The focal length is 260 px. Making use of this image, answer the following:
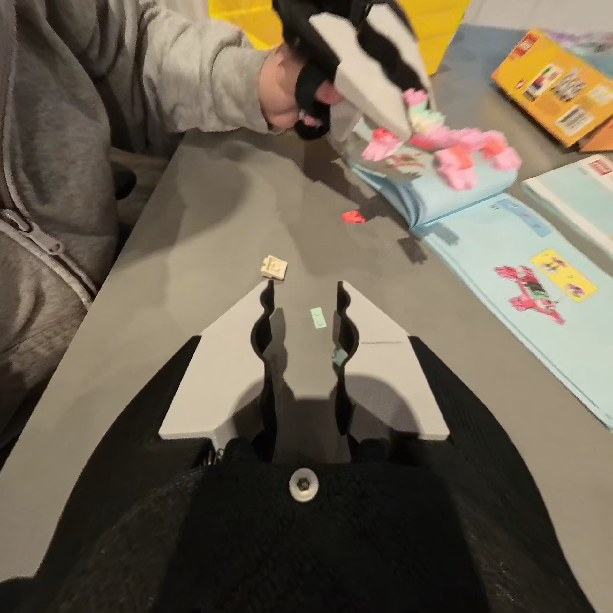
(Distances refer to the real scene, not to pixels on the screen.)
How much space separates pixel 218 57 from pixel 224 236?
194 millimetres

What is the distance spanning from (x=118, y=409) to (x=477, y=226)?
1.051 ft

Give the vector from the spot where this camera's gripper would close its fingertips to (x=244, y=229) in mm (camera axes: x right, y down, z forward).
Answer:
(-55, -55, 76)

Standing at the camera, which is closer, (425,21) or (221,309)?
(221,309)

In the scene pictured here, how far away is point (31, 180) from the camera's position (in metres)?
0.16

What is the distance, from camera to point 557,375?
17.9cm

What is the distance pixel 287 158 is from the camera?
28.4 cm

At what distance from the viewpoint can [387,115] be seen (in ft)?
0.55

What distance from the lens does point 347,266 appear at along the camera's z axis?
21.5 cm

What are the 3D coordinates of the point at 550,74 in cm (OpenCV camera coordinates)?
(31.6, -29.9, 33.2)

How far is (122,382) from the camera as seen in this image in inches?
6.31

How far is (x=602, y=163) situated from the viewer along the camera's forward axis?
299 mm

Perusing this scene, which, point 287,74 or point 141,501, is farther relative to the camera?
point 287,74

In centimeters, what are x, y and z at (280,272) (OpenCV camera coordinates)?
(-2.1, -2.7, 20.4)

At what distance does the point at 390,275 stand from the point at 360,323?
0.419ft

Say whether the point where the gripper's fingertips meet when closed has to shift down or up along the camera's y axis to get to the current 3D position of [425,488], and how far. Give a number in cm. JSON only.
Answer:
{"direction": "down", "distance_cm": 4.9}

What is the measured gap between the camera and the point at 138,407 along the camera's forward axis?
0.228 feet

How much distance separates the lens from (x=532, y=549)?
45mm

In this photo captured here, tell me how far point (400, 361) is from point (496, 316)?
16.6 centimetres

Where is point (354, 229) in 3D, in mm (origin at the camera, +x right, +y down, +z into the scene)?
(44, -71, 237)

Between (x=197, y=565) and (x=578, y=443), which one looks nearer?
(x=197, y=565)

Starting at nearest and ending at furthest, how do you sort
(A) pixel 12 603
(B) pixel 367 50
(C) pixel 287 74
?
(A) pixel 12 603 < (B) pixel 367 50 < (C) pixel 287 74

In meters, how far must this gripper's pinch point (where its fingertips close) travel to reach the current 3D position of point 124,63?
0.32

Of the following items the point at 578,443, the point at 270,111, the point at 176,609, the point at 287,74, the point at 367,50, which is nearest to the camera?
the point at 176,609

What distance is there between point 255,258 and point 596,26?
143.18 inches

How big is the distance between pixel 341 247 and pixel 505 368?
15.1 cm

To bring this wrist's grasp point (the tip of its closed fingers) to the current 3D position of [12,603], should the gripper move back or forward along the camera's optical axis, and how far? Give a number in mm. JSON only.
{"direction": "back", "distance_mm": 41}
